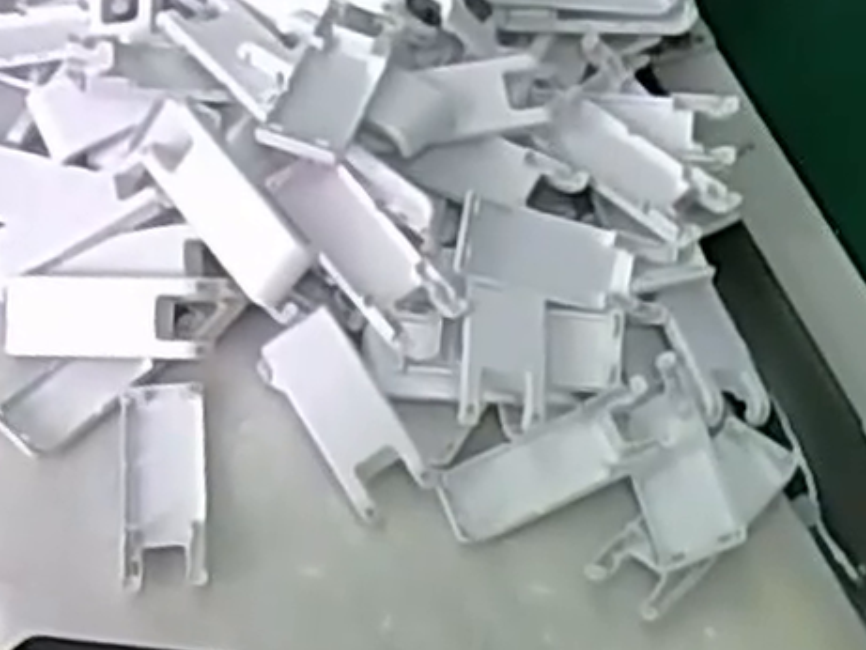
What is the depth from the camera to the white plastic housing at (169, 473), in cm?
65.7
